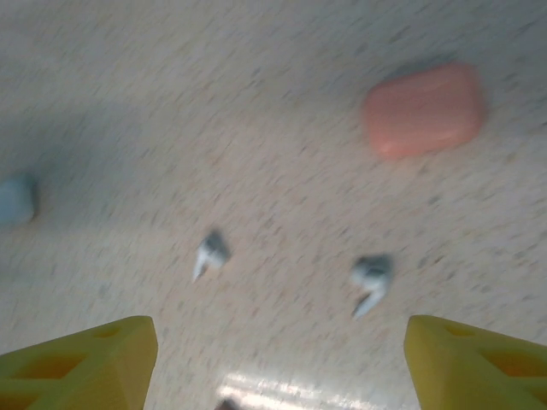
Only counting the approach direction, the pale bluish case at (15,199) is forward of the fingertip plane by 20.6 cm.
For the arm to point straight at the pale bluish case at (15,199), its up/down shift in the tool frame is 5.5 cm down.
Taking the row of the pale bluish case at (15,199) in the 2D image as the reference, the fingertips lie below it.
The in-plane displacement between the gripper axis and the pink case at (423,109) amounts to 7.7 cm right and 4.1 cm up.
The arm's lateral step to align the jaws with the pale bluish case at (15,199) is 23.9 cm left.
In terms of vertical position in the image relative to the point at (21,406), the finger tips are further up.
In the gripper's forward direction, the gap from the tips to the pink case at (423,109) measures 11.3 cm.
